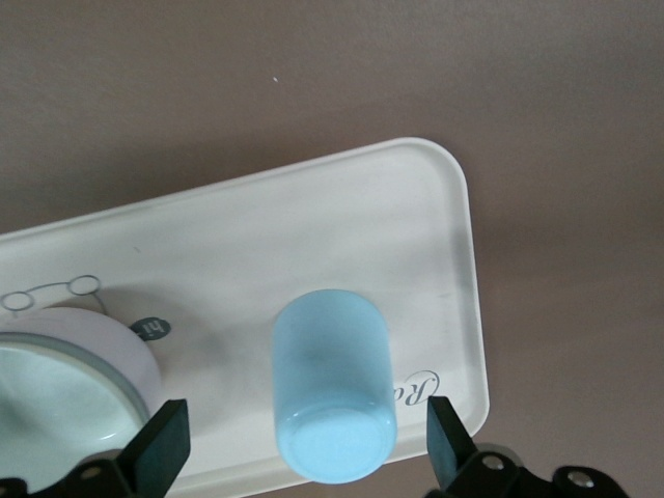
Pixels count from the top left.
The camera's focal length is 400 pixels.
Question: What is the true 3D distance from the spot at column 24, row 133 to the spot at column 585, row 227 (centimetres)?
Answer: The real-world distance between the spot at column 24, row 133 and the spot at column 585, row 227 is approximately 31.8 cm.

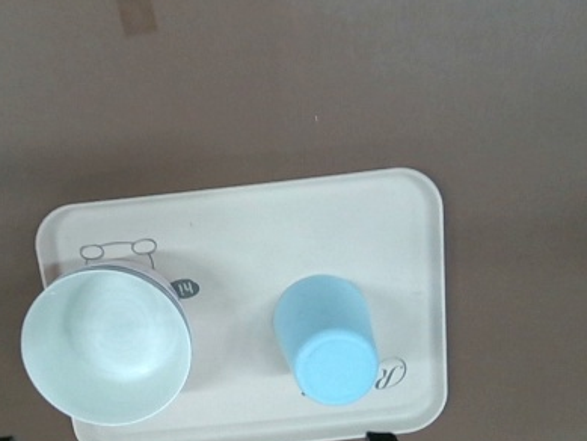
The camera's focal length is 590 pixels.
Question: What is the true 3D distance from the spot at column 432, row 70 to the spot at column 409, row 135 (centimetres)?
Answer: The real-world distance between the spot at column 432, row 70 and the spot at column 409, row 135 is approximately 4.8 cm.

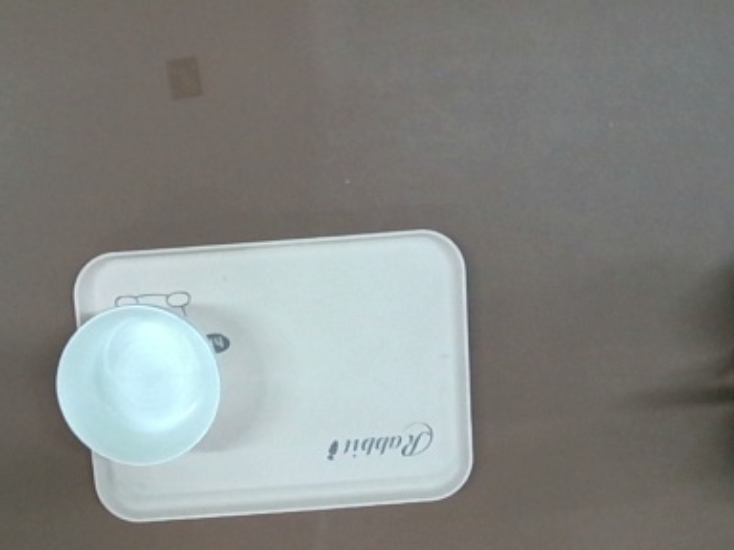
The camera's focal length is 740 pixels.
Question: What is the true 3D distance from the spot at column 388, row 340 to the spot at column 228, row 386 (centimetres)?
Answer: The real-world distance between the spot at column 388, row 340 and the spot at column 228, row 386 is approximately 13.4 cm.

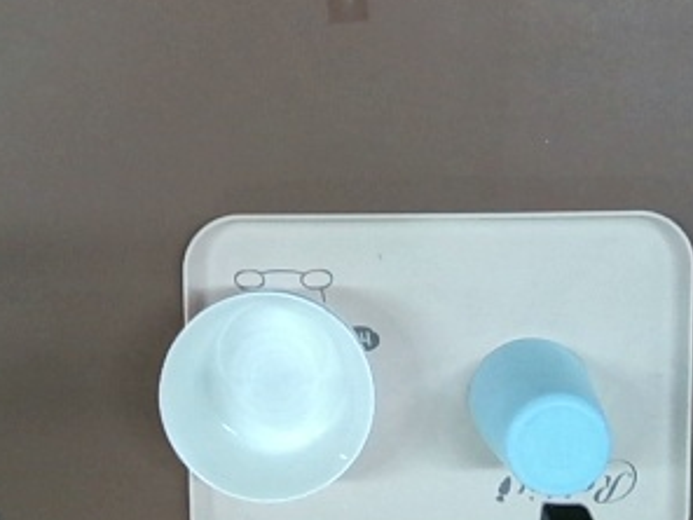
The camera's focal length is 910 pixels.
Question: What is the true 3D distance from the spot at column 516, row 237 to the spot at column 455, row 286 (centimetres)?
Answer: The real-world distance between the spot at column 516, row 237 and the spot at column 455, row 286 is approximately 4.7 cm.

